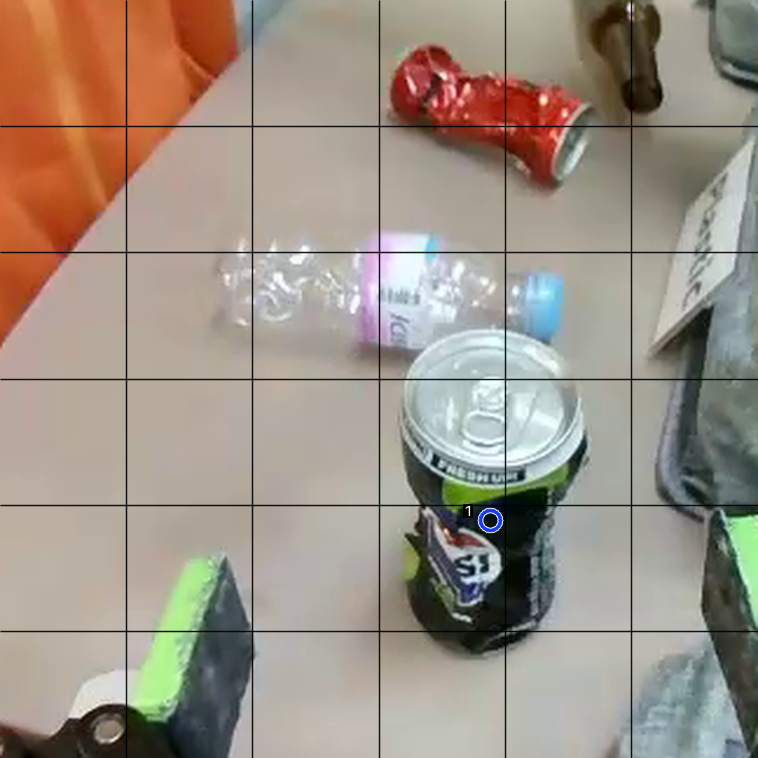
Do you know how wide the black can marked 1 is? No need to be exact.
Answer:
5 centimeters.
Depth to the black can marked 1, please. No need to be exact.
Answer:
26 centimeters.
